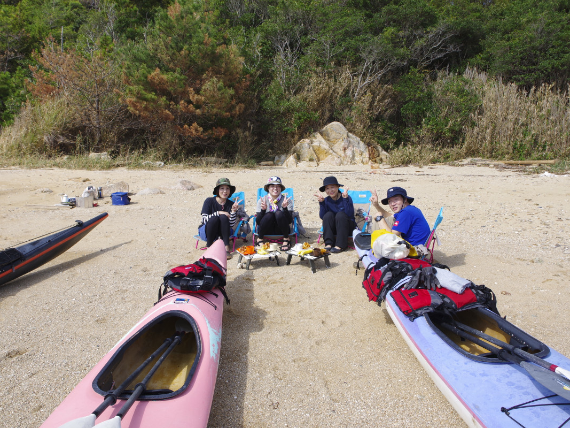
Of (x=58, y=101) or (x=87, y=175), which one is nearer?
(x=87, y=175)

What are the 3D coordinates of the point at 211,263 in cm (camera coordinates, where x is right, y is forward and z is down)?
(-70, 350, 48)

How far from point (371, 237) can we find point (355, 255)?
1.16 m

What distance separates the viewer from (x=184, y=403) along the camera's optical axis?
2038 millimetres

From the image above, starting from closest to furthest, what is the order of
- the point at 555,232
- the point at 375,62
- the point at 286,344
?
the point at 286,344
the point at 555,232
the point at 375,62

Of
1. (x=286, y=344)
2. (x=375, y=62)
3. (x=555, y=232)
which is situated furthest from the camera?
(x=375, y=62)

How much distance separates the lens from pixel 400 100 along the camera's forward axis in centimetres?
1667

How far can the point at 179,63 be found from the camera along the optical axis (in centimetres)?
1272

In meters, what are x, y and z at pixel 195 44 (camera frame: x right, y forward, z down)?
(-3.07, 12.45, -5.80)

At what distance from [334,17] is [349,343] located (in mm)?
17398

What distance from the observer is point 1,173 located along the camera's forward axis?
10135 mm

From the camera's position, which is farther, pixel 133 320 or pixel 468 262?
pixel 468 262

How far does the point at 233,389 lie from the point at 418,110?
52.6 ft

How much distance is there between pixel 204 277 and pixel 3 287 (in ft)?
8.90

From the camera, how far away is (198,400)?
210cm

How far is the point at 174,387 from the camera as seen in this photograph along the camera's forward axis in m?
2.57

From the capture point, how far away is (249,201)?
826 cm

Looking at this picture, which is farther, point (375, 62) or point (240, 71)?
point (375, 62)

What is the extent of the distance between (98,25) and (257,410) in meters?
22.9

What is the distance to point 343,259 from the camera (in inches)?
198

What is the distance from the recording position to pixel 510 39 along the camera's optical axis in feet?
55.9

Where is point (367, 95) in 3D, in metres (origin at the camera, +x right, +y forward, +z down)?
(3.67, 15.97, -5.26)

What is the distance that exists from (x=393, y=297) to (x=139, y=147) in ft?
41.9
